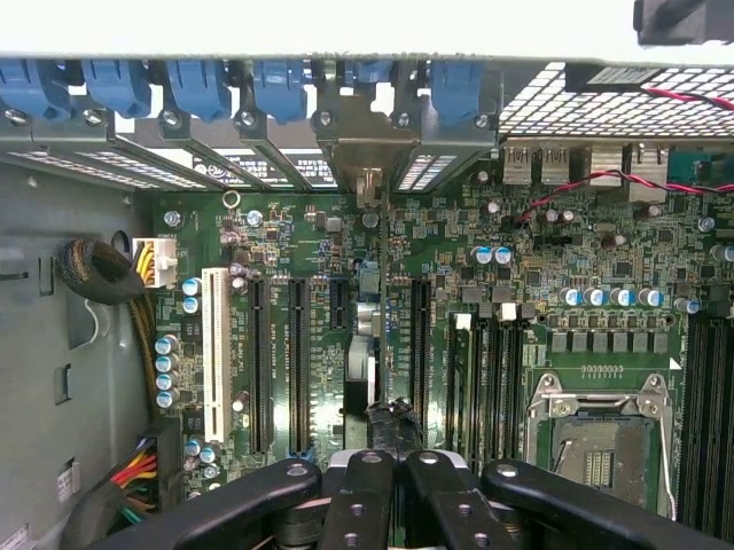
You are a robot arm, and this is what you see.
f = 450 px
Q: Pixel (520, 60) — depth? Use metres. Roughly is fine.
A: Approx. 0.08 m
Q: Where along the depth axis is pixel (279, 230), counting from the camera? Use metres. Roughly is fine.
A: Approx. 0.23 m
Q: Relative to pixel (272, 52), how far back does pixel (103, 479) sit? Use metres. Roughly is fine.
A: Approx. 0.11 m
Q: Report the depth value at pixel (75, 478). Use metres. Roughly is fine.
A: Approx. 0.18 m
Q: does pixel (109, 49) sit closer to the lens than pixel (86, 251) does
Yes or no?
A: Yes
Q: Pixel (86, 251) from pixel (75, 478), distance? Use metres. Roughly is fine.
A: Approx. 0.09 m
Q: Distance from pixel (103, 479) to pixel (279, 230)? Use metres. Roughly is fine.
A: Approx. 0.13 m
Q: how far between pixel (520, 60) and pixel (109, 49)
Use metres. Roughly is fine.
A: Approx. 0.07 m
